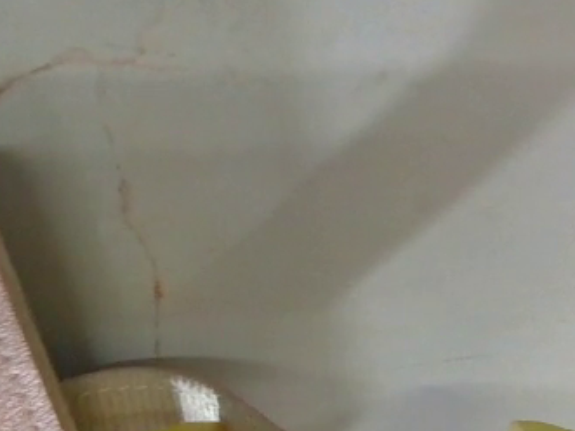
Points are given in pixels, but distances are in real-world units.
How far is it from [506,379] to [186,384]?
0.168 ft

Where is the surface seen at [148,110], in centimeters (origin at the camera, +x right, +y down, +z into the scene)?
(-1.7, -1.3, 8.9)

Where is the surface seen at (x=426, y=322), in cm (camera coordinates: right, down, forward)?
(2.2, 1.7, 10.4)

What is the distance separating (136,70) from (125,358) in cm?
4.5

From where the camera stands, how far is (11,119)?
0.089 m

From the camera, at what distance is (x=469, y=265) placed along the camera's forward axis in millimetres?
99

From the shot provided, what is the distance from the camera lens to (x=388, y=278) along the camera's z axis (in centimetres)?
10.0

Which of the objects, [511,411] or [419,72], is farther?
[511,411]

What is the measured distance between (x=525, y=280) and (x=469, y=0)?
43 millimetres

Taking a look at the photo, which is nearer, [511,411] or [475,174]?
[475,174]

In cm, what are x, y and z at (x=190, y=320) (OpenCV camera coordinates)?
(-1.4, 1.6, 10.4)

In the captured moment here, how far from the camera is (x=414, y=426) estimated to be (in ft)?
0.374

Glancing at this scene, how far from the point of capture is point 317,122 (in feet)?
0.292

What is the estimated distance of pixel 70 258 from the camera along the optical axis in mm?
99

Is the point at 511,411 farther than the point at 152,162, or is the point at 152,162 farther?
the point at 511,411

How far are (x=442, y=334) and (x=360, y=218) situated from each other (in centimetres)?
2.5

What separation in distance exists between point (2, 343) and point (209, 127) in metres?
0.043

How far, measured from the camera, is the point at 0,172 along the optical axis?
3.65 inches

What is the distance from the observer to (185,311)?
103 millimetres

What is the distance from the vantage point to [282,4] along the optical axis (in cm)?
8.2

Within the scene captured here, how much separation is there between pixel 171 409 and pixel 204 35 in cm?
5.5
